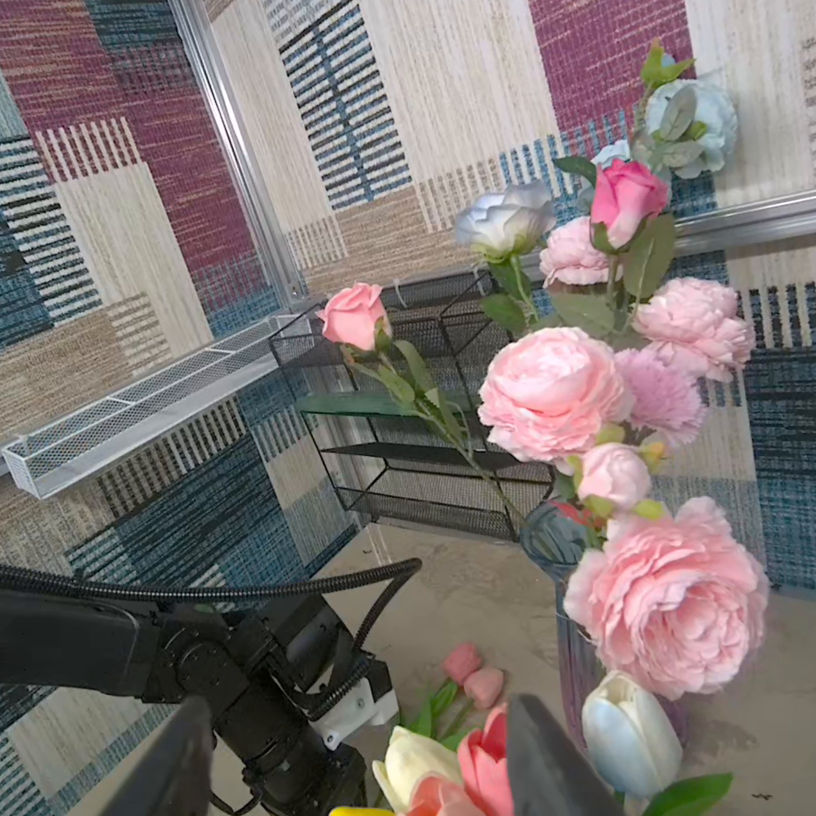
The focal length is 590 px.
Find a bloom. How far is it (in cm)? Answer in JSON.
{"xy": [665, 595], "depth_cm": 22.7}
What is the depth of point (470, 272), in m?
0.74
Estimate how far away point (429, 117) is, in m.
0.71
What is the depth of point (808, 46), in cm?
47.3
